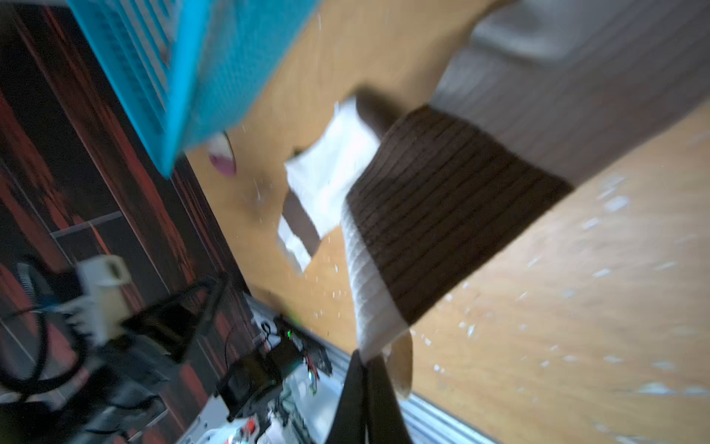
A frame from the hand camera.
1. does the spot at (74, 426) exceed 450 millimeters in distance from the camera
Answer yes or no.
no
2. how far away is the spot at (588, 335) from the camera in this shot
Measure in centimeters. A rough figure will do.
14 centimeters from the camera.
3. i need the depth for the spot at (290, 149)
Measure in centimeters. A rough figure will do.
27 centimeters from the camera.
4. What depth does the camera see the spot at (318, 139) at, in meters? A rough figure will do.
0.24 meters.
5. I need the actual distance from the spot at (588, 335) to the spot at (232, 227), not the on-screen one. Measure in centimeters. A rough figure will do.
55 centimeters or so.
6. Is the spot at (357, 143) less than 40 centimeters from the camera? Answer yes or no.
yes
